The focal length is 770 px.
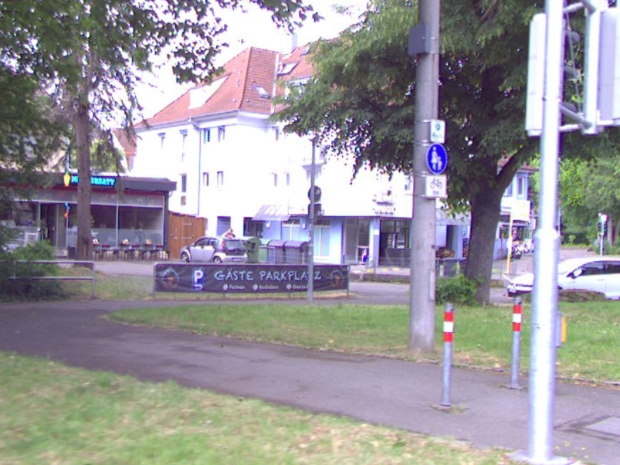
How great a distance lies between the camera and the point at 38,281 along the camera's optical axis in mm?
18801

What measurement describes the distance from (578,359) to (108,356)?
5927 mm

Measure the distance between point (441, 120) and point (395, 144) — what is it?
3.98ft

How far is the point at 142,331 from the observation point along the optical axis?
40.1 feet

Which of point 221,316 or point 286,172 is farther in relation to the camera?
point 286,172

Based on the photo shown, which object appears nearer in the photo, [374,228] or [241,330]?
[241,330]

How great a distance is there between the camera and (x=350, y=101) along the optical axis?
2061cm

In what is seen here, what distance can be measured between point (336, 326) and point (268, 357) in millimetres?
3362

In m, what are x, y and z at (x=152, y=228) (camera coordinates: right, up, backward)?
(-8.40, 0.24, -40.25)

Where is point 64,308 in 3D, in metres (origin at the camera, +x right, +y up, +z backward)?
(-5.28, -1.58, -15.92)

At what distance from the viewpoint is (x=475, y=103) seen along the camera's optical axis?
20.7m

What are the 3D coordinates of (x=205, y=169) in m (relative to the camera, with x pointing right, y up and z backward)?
(-6.91, 4.01, -50.41)

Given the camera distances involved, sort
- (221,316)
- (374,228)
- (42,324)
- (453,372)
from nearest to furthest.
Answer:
(453,372), (42,324), (221,316), (374,228)

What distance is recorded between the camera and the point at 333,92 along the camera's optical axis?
1969 centimetres

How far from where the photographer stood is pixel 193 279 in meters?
21.5

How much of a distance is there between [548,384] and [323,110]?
42.1 ft

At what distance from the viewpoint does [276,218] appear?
163 ft

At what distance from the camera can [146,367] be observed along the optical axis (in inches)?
346

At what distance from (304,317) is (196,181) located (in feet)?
123

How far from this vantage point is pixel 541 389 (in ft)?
28.0

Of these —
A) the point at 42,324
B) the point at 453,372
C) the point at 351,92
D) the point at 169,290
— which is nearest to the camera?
the point at 453,372

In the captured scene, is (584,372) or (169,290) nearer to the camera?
(584,372)

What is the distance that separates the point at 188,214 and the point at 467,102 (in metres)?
24.6
